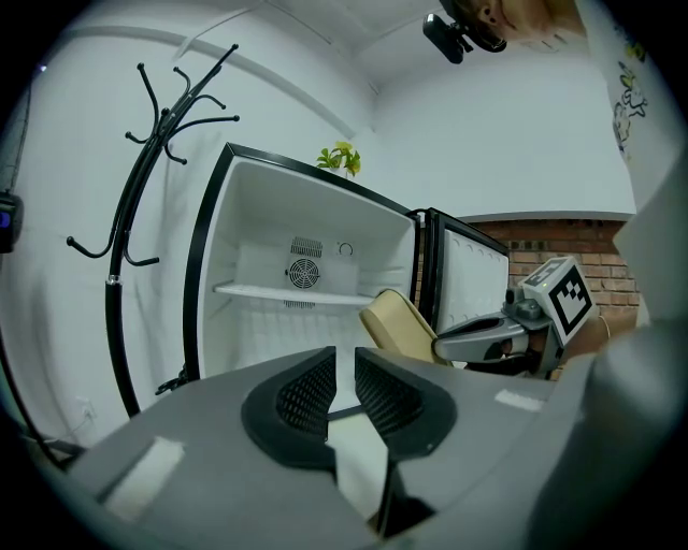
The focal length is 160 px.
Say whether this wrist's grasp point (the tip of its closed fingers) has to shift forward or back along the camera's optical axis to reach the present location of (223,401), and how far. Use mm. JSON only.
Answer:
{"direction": "back", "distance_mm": 69}

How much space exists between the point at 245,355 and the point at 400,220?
512 millimetres

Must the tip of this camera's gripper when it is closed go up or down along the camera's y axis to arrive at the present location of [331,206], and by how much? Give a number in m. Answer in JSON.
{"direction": "up", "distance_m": 0.188}

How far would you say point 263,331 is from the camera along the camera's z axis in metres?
0.39

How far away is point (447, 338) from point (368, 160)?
4.068ft

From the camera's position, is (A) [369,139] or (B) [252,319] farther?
(A) [369,139]

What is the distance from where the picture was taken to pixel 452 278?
31.9 centimetres

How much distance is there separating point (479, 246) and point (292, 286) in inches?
20.85

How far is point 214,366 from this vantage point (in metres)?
0.20

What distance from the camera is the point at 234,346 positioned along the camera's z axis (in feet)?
1.12

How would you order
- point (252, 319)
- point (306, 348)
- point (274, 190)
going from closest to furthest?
1. point (274, 190)
2. point (252, 319)
3. point (306, 348)

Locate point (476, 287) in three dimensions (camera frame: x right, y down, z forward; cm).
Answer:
(34.8, 4.3, 36.1)

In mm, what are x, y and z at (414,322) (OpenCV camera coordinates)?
(84, 64, 186)

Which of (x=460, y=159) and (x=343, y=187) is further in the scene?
(x=460, y=159)

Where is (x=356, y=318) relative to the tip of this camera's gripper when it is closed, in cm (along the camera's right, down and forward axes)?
(2.6, 10.1, 40.6)

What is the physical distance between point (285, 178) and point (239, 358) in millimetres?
429

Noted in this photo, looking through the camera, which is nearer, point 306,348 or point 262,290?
point 262,290

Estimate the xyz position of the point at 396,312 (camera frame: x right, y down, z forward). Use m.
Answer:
(0.062, 0.051, 0.193)

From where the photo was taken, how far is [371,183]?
102.9 centimetres

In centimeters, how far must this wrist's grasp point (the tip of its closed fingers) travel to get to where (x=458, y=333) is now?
14.3

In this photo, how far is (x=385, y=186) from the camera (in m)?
0.98

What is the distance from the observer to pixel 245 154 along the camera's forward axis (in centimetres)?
18.8

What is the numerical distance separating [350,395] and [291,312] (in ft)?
0.85

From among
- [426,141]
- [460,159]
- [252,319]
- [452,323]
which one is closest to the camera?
[452,323]

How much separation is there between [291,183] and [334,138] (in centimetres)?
96.2

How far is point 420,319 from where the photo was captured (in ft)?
0.61

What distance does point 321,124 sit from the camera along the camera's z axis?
31.87 inches
